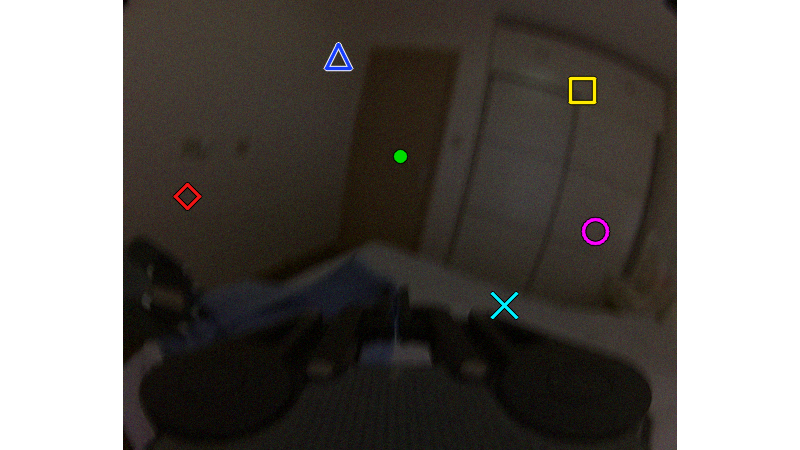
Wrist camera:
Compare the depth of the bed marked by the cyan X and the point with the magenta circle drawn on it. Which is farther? the point with the magenta circle drawn on it
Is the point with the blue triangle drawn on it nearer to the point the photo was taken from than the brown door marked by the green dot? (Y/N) Y
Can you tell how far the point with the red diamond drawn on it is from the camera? about 3.3 feet
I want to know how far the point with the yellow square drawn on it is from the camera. about 4.8 feet
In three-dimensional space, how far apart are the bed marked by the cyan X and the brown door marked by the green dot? about 5.3 feet
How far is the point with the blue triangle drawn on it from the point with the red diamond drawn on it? about 5.2 feet
